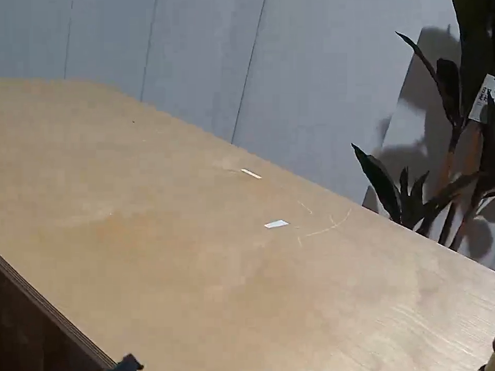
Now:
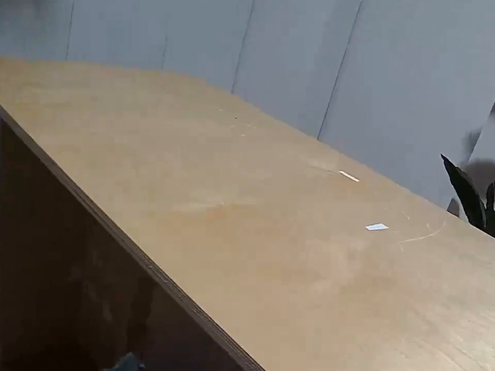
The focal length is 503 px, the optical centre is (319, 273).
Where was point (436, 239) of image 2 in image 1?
[337, 232]
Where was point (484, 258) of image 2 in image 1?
[387, 246]
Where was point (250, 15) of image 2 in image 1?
[153, 14]
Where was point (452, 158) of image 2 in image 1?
[363, 147]
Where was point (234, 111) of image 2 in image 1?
[132, 115]
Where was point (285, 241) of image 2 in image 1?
[176, 247]
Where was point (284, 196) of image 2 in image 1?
[179, 200]
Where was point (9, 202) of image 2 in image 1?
out of view
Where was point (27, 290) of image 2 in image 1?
out of view
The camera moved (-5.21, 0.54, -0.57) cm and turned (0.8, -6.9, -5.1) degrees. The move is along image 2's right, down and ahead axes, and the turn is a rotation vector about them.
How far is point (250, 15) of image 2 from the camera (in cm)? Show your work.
Match in image 1: (153, 14)
Lens distortion: too large to triangulate
Depth by eye ≈ 220.4 cm
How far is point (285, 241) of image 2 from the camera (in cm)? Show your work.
Match in image 1: (176, 247)
Lens distortion: small
Corrected for the turn = (176, 247) rotated by (-0.8, 6.9, 5.1) degrees = (242, 245)
Parallax in x = 242 − 285 = -43 px
Pixels from centre = 242 − 319 = -77 px
Depth = (focal length × move right − pixels from centre × move ahead) / parallax = (503 × (-5.21) − (-77) × (-0.57)) / (-43) = (-2620.63 − 43.89) / (-43) = -2664.52 / (-43) = 62.0 cm
